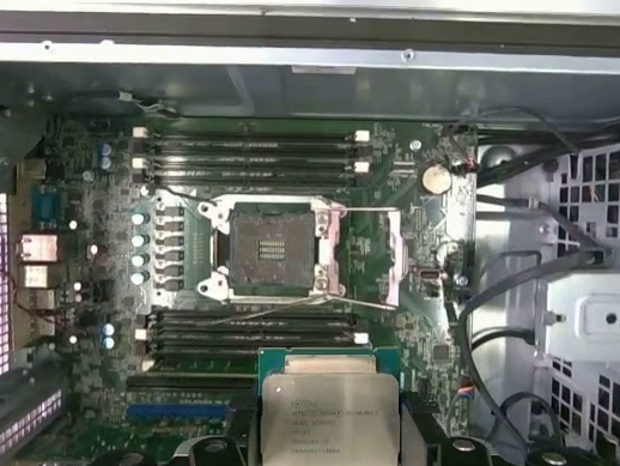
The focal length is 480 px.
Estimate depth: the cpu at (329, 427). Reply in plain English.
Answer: In camera coordinates, the cpu at (329, 427) has a depth of 144 mm.
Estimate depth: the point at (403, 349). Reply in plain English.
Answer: In camera coordinates, the point at (403, 349) has a depth of 342 mm.
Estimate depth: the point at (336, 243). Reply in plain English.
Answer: In camera coordinates, the point at (336, 243) has a depth of 329 mm.
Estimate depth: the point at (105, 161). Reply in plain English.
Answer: In camera coordinates, the point at (105, 161) has a depth of 322 mm.
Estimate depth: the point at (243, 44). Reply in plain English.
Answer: In camera coordinates, the point at (243, 44) has a depth of 181 mm.
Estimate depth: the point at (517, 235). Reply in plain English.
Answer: In camera coordinates, the point at (517, 235) has a depth of 355 mm.
